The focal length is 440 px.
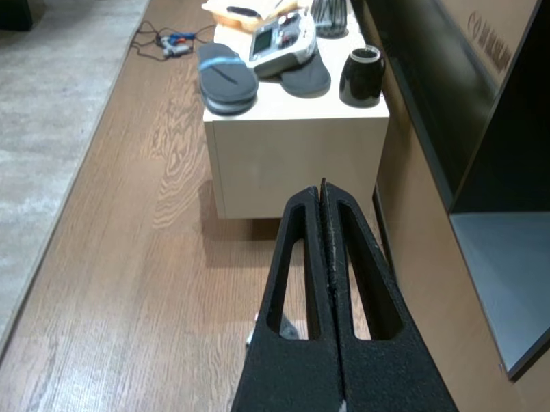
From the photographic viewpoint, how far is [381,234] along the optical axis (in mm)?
1183

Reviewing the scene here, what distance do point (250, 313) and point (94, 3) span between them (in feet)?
6.345

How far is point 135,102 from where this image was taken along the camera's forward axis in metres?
1.641

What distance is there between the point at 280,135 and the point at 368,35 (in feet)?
1.925

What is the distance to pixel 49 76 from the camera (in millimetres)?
1753

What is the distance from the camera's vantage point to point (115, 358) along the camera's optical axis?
95.9 centimetres

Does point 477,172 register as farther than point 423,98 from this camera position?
No

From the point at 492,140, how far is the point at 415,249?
13.17 inches

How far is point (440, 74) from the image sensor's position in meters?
0.852

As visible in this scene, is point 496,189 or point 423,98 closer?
point 496,189

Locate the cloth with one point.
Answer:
(287,328)

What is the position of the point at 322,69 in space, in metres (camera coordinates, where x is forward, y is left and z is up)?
(0.965, -0.101, 0.300)

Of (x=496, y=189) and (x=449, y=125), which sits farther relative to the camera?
(x=449, y=125)

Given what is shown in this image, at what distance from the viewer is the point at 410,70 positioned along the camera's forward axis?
1.017 metres

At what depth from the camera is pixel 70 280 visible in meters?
1.099

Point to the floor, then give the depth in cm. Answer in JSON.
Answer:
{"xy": [133, 279], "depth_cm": 110.1}

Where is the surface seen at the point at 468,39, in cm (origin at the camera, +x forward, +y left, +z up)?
(69.4, -30.7, 26.4)

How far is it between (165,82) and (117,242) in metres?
0.800

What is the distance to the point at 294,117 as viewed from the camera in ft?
2.932
